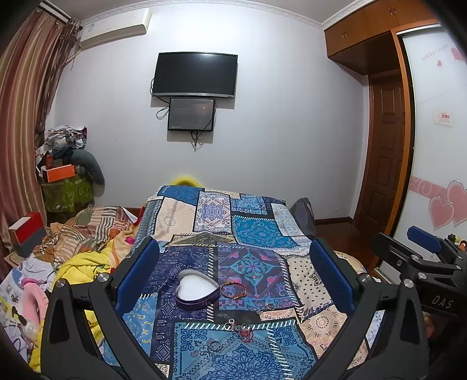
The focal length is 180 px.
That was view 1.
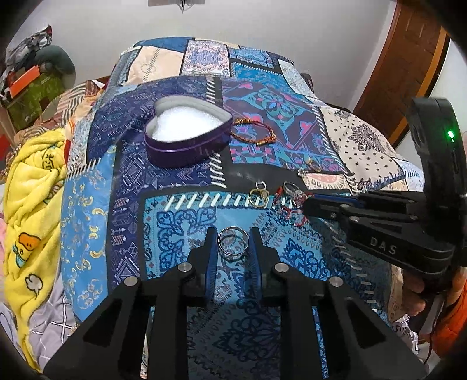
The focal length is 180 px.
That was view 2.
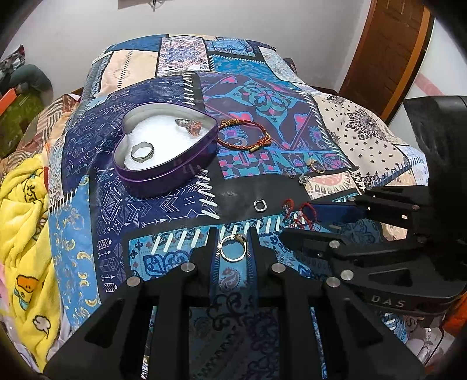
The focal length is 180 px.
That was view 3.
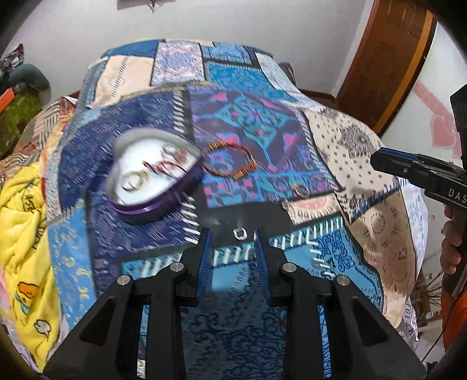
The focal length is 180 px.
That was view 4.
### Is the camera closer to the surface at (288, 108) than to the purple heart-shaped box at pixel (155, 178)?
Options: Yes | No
No

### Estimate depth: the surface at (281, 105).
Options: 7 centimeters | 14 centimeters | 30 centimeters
30 centimeters

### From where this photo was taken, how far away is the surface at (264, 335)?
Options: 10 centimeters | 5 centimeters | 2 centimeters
10 centimeters

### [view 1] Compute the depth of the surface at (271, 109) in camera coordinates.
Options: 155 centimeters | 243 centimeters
155 centimeters

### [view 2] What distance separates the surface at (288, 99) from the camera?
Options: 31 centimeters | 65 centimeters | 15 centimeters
31 centimeters

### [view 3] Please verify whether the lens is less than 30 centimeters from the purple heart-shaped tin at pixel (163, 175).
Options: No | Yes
Yes

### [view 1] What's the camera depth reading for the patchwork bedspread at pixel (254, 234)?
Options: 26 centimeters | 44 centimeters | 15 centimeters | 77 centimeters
77 centimeters

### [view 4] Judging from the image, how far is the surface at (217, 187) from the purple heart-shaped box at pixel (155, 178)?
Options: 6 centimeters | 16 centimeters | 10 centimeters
6 centimeters

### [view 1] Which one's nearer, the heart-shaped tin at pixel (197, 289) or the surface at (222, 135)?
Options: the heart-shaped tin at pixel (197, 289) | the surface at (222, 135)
the heart-shaped tin at pixel (197, 289)

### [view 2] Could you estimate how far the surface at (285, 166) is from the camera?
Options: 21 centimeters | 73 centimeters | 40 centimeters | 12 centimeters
21 centimeters

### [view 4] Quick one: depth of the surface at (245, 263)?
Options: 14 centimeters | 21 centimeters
14 centimeters

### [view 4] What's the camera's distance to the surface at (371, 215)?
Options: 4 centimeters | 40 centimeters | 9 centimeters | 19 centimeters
19 centimeters

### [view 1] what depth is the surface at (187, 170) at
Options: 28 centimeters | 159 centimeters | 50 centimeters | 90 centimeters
159 centimeters

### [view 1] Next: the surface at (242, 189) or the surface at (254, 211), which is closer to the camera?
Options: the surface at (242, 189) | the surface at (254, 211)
the surface at (254, 211)

